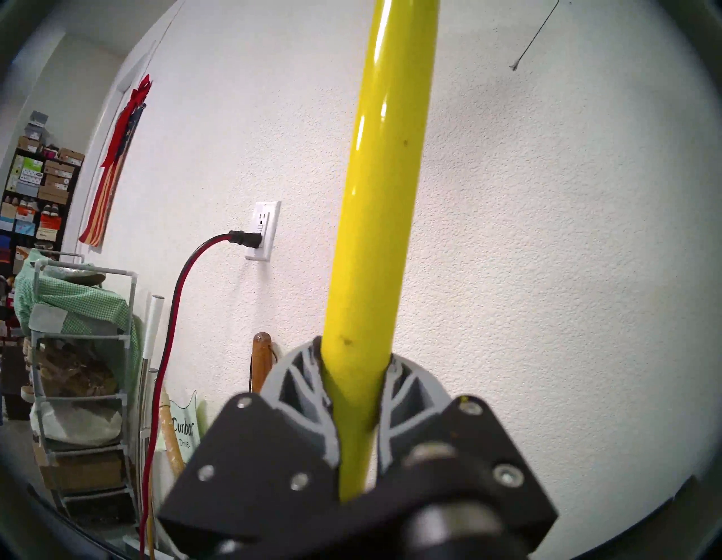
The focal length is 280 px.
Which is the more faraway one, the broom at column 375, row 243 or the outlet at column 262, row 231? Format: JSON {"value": "outlet"}
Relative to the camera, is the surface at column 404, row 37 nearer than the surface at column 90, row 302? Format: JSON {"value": true}
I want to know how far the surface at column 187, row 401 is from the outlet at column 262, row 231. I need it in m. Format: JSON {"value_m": 0.423}
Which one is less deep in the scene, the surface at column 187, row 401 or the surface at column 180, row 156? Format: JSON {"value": "surface at column 187, row 401"}
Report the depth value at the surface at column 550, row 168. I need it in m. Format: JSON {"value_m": 0.286}
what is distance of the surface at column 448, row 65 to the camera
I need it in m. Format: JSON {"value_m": 0.364}
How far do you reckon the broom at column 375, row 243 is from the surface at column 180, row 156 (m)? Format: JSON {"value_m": 0.904}
